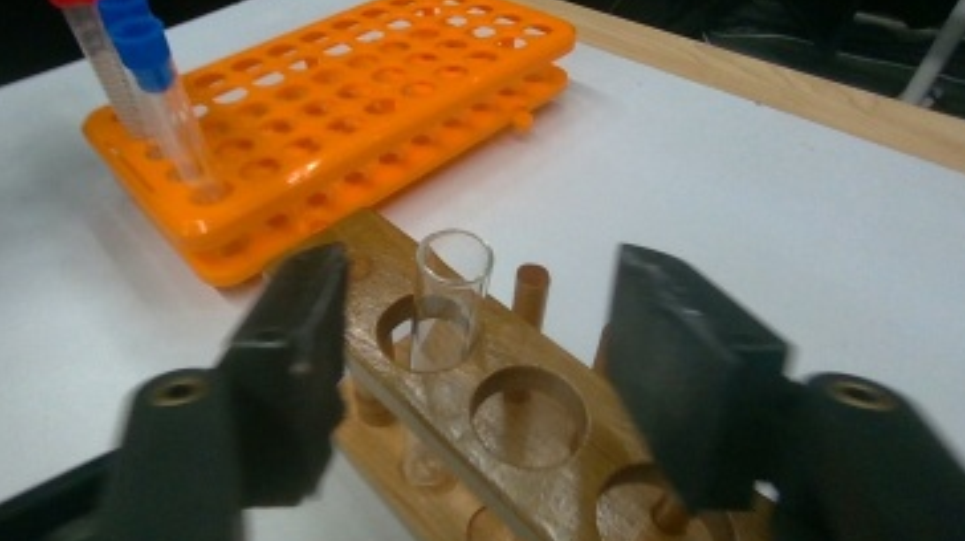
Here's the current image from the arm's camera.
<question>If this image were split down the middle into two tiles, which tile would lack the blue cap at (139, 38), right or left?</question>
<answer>right</answer>
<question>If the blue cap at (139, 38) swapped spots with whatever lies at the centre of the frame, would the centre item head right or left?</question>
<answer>left</answer>
